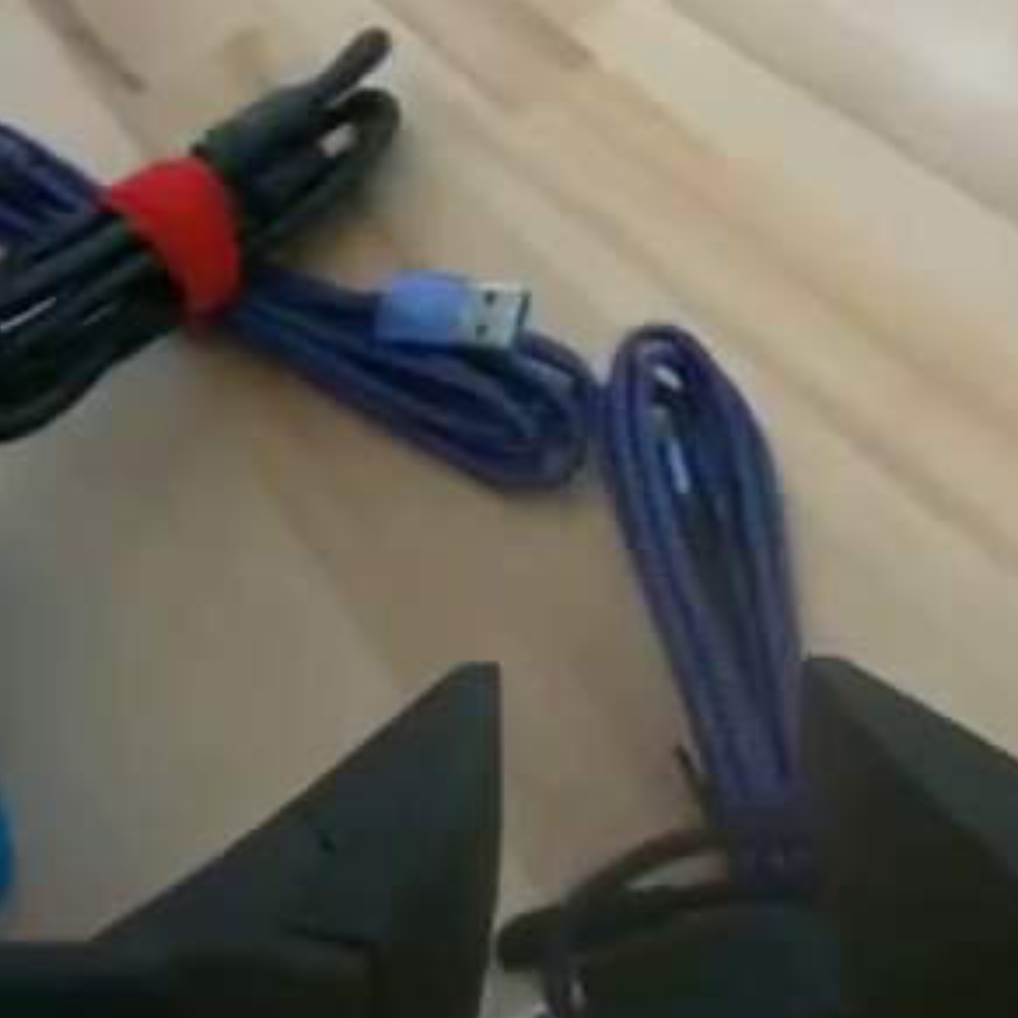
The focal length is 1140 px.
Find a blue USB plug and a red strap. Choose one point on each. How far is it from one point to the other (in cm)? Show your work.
Blue USB plug: pixel (463, 313), depth ≈ 20.7 cm
Red strap: pixel (159, 229), depth ≈ 20.4 cm
Difference in the image plane ≈ 5.7 cm
Depth difference = 20.7 - 20.4 = 0.3 cm
Straight-line distance = sqrt(difference in the image plane^2 + depth difference^2) = sqrt(5.7^2 + 0.3^2) = 5.7 cm
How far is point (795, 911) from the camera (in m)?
0.14
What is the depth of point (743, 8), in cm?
26.1
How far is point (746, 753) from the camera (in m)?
0.16
